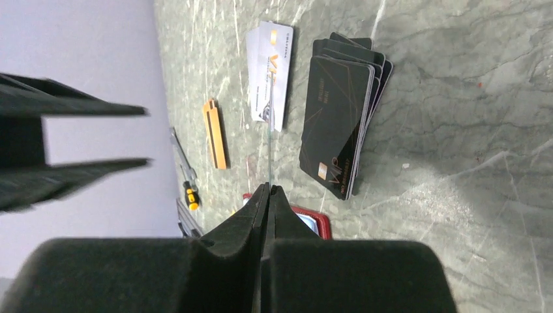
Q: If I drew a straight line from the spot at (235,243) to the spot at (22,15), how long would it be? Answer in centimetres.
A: I get 81.9 cm.
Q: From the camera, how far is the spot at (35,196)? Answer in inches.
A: It's about 6.4 in away.
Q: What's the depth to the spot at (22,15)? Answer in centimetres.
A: The camera is 59.9 cm from the spot at (22,15).
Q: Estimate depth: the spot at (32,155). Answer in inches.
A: 6.8 in.
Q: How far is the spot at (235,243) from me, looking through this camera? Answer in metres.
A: That's 0.073 m.
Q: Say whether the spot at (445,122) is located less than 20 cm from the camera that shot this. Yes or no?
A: Yes
